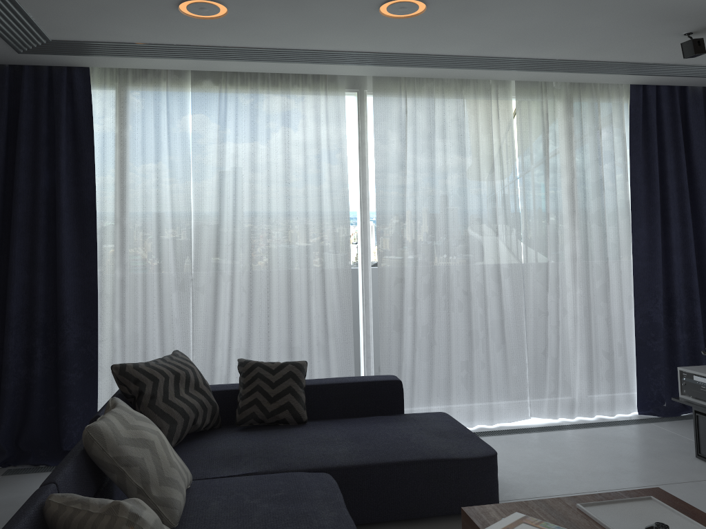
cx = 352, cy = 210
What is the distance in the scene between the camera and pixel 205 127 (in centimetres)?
426

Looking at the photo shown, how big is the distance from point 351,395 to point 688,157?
3353mm

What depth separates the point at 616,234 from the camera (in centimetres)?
471

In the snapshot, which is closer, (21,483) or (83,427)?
(21,483)

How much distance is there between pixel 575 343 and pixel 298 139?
2554mm

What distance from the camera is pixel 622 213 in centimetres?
476

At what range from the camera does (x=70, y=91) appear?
4.09m

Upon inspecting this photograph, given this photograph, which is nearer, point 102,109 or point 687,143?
point 102,109

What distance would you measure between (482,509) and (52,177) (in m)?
3.34

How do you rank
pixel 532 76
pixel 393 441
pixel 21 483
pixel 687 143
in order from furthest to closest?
pixel 687 143 > pixel 532 76 > pixel 21 483 > pixel 393 441

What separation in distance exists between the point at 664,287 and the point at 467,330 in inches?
66.5

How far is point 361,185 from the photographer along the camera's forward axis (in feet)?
14.8

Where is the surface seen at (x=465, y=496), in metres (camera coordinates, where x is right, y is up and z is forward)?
(0.53, -1.35, 2.87)

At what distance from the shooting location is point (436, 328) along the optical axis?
4385 mm

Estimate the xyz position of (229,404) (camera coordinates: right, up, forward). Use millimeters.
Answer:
(-711, -1125, 3521)

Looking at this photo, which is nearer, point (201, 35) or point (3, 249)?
point (201, 35)

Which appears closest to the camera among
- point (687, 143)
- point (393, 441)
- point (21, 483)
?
point (393, 441)

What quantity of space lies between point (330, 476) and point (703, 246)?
3.67 m

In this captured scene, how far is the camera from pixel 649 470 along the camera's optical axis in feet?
11.4

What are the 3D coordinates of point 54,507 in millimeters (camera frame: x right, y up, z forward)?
(-804, -802, 1639)

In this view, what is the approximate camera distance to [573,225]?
15.1ft

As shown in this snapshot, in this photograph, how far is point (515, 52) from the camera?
396cm

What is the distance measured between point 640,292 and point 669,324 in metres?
0.37
